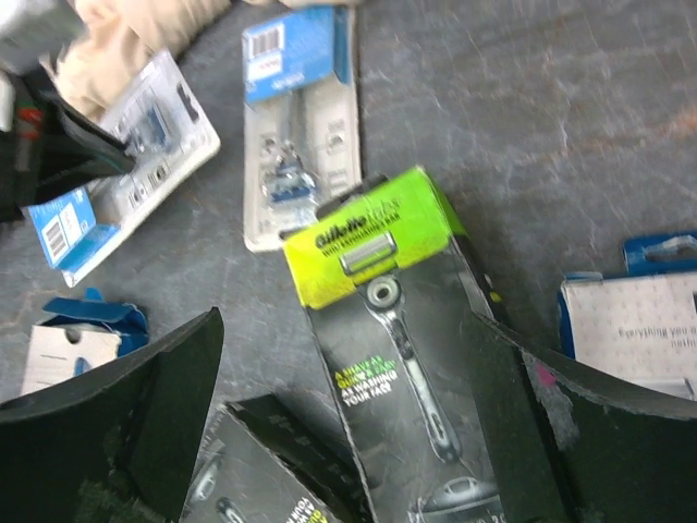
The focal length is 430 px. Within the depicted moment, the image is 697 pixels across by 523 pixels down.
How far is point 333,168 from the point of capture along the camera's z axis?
12.57 inches

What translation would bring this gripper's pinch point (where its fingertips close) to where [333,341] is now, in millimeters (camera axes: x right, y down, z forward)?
(-5, 24, 93)

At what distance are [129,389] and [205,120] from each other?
10.66 inches

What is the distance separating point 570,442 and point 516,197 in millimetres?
208

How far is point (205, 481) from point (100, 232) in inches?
8.20

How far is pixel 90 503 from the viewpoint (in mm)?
74

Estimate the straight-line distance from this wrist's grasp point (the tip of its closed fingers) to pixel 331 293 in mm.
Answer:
98

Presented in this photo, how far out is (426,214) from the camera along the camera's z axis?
23.0 centimetres

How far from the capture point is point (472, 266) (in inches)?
8.58

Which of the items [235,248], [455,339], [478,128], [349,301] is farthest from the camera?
[235,248]

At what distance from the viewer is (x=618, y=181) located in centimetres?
24.1

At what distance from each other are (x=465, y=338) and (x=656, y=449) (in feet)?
0.294

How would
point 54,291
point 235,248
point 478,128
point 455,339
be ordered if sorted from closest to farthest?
point 455,339 → point 478,128 → point 235,248 → point 54,291

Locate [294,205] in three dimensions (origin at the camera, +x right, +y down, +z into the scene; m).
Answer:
(-0.040, -0.044, 0.328)

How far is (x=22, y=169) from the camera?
238mm

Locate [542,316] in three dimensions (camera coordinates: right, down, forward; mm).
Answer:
(114, 31, 246)

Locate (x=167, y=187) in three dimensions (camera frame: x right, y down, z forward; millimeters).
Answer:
(-138, -57, 325)

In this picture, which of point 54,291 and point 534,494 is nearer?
point 534,494

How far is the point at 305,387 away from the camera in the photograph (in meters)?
0.302

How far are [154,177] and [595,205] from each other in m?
0.308

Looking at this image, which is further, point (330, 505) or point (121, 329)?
point (121, 329)

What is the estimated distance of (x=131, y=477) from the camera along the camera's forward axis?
3.40 inches

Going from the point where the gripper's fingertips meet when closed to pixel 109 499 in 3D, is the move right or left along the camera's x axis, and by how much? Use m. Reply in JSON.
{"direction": "left", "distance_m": 0.043}

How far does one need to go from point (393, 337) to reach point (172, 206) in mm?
259

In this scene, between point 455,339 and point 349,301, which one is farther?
point 349,301

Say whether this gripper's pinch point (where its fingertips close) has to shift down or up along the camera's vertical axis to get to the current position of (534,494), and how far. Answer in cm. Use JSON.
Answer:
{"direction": "down", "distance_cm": 3.1}

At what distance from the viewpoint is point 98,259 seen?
349 millimetres
